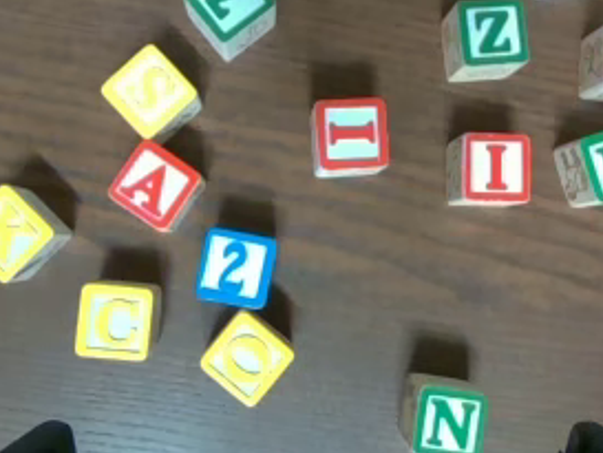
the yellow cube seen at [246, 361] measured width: 3.0 centimeters
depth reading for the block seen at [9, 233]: 29.6 centimeters
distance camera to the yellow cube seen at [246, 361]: 30.2 centimeters
